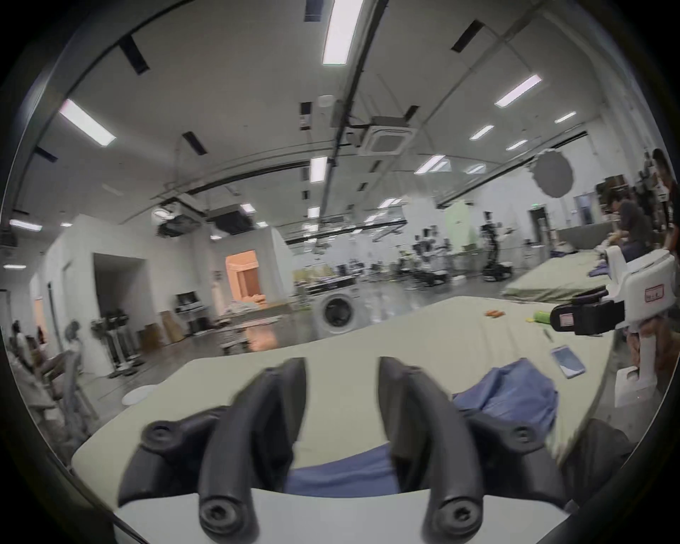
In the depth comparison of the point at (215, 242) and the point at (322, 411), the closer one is the point at (322, 411).
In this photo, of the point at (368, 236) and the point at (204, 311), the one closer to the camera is the point at (204, 311).
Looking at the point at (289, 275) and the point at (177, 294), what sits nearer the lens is the point at (177, 294).
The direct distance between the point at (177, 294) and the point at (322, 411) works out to 6.23 metres.
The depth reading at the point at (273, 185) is 8.03 metres.
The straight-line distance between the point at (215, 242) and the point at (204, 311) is 2.65 metres.
